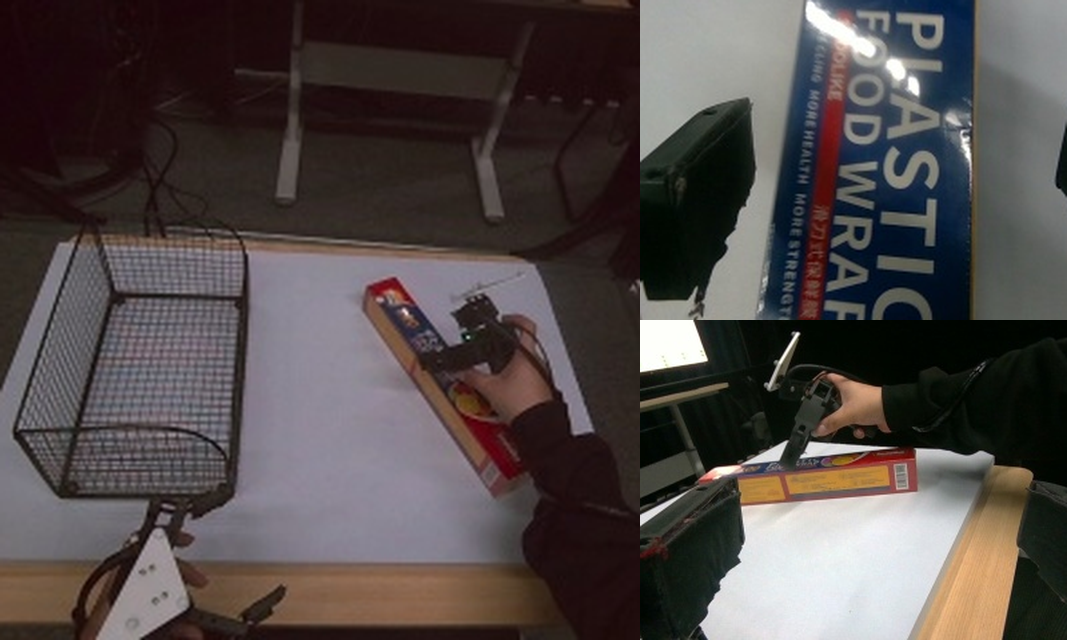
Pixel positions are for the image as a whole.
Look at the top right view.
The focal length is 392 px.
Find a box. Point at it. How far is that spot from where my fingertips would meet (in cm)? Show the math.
Where the fingertips would meet: pixel (896, 134), depth ≈ 11.2 cm
Box: pixel (891, 112), depth ≈ 10.7 cm
Ahead = object depth - fingertip depth = 10.7 - 11.2 = -0.5 cm
Right of the fingertips ≈ -0.2 cm
Down from the fingertips ≈ -0.6 cm
Distance = √(ahead² + right² + down²) = √((-0.5)² + (-0.2)² + (-0.6)²) = 0.8 cm
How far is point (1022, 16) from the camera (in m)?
0.17
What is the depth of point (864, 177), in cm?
10.2
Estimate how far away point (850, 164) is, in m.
0.10
